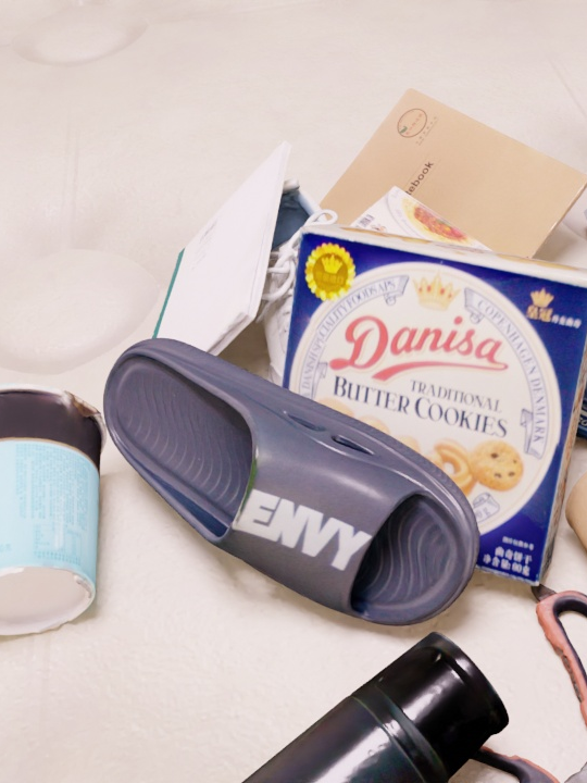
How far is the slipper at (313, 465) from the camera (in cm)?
57.3
